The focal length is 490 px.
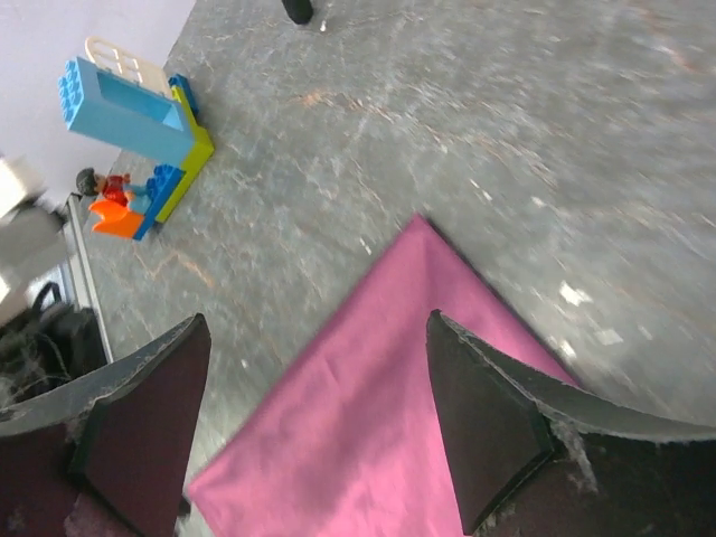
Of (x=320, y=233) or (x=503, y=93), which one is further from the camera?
(x=320, y=233)

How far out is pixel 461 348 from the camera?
11.6 centimetres

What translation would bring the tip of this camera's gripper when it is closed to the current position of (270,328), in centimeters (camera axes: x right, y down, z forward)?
(-4.9, 2.5, 18.8)

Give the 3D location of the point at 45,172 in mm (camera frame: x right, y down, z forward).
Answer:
(-417, -128, 612)

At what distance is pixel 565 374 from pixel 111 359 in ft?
1.46

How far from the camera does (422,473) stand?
24.1 centimetres

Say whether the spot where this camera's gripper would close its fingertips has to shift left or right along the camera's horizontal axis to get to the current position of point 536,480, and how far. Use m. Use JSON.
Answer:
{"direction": "right", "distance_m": 0.040}

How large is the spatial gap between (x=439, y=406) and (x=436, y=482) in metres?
0.12

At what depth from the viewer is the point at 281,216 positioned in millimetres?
349

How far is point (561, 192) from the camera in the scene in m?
0.23

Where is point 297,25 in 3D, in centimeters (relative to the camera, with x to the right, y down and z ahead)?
(-4.9, -19.2, 37.8)

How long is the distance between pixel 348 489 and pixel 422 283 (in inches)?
4.75

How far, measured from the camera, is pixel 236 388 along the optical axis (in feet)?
1.14

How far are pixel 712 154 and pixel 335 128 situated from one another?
0.21 m

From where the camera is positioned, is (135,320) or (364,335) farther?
(135,320)

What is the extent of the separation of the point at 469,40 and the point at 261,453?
27.8 centimetres

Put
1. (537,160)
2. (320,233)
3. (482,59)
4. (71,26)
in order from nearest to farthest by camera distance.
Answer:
(537,160)
(482,59)
(320,233)
(71,26)

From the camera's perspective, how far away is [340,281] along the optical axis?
0.30m

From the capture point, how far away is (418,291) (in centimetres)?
26.1

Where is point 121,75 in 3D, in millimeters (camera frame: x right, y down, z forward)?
(-203, -165, 399)

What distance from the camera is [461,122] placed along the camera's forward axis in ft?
0.87

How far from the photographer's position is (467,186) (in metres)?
0.26

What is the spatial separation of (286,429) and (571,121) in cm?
23.2

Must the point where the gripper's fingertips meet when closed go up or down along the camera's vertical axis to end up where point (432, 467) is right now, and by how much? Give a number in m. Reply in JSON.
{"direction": "down", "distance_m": 0.080}

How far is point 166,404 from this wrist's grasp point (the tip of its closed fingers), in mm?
55

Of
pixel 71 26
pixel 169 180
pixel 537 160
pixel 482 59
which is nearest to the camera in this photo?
pixel 537 160

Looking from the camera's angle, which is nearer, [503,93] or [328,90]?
[503,93]
